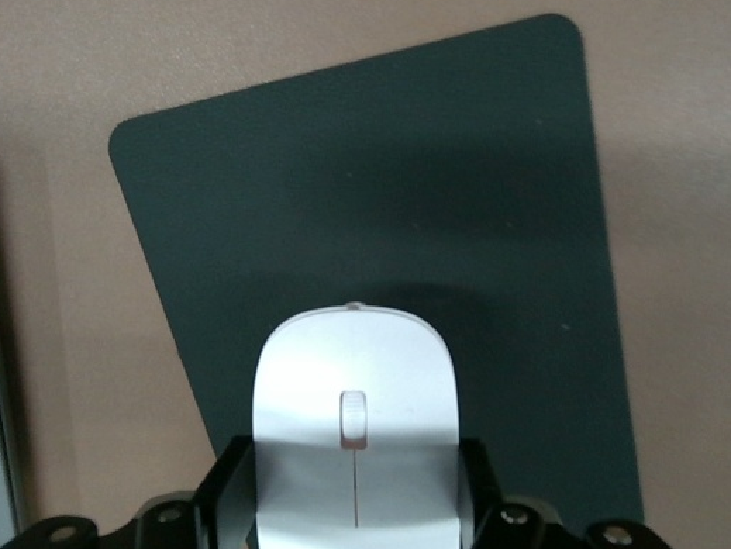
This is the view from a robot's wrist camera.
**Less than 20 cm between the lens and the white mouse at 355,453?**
Yes

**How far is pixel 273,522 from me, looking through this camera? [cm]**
15.1 cm, roughly.

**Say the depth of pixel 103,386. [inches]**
It's 8.5 in away.

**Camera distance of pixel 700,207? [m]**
Maybe 0.187 m.

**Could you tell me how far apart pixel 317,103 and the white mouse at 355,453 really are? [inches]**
Approximately 4.5 in.

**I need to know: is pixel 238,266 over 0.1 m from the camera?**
Yes

